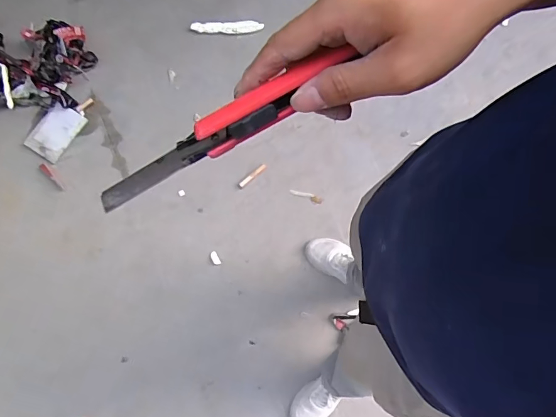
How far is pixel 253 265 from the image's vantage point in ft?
4.51

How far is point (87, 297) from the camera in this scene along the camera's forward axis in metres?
1.33

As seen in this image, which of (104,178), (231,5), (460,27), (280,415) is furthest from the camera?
(231,5)

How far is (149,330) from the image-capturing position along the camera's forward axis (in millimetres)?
1306

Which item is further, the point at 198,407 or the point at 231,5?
the point at 231,5

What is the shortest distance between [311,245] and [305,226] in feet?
0.26

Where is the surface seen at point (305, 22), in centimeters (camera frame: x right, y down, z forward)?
(1.5, -10.4, 23.8)

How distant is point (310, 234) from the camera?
141.3 cm

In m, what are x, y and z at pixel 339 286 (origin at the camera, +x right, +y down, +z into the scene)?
(0.190, 0.239, 1.313)

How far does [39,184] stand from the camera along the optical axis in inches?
56.09

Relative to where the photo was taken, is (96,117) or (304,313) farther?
(96,117)

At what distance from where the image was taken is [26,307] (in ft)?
4.46

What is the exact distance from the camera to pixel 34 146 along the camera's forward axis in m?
1.45

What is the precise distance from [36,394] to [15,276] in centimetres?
37.5

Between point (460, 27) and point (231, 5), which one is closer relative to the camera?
point (460, 27)

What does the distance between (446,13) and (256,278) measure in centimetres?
120.3

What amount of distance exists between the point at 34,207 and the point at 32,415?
0.65 meters

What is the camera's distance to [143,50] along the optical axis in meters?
1.51

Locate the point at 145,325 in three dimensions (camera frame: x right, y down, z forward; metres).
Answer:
(-0.407, 0.360, 1.308)

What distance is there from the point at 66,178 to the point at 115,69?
42.2 centimetres

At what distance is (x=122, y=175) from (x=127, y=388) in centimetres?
68.1

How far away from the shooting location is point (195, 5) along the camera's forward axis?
169.8 centimetres

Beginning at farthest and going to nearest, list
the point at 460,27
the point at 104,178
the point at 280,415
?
the point at 104,178, the point at 280,415, the point at 460,27
